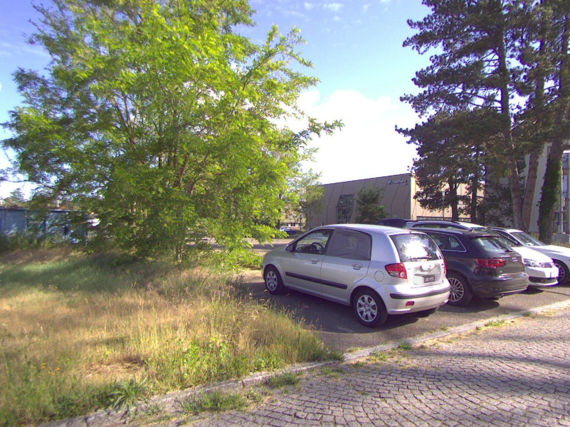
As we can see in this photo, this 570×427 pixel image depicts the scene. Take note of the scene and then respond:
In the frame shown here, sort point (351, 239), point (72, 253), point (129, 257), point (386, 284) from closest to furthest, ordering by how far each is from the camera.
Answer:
point (386, 284) → point (351, 239) → point (129, 257) → point (72, 253)

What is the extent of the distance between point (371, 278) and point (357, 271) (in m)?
0.31

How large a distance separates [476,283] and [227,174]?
17.4 ft

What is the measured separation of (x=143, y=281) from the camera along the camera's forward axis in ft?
25.8

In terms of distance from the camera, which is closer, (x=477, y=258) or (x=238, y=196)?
(x=477, y=258)

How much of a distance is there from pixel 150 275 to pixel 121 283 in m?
0.99

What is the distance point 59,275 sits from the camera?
8.05 meters

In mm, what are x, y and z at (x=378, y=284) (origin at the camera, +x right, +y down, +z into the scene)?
(1366, 999, 5515)

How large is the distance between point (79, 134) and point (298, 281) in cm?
646

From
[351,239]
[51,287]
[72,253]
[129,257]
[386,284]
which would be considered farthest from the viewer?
[72,253]

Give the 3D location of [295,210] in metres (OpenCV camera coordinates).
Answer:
(1.42, -0.36, 51.89)

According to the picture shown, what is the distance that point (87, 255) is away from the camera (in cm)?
977

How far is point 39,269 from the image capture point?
8546 mm

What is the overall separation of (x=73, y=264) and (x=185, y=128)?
14.1 feet

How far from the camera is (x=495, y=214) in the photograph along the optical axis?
147ft

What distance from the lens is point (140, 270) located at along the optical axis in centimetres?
829

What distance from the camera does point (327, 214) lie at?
7873 centimetres

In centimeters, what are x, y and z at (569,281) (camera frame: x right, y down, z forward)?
(790, 183, 1072)

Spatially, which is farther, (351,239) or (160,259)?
(160,259)

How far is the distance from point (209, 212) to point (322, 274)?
4.64m

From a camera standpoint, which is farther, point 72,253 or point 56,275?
point 72,253

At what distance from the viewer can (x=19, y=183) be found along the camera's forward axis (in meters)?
10.9

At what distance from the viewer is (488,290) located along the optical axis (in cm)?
700
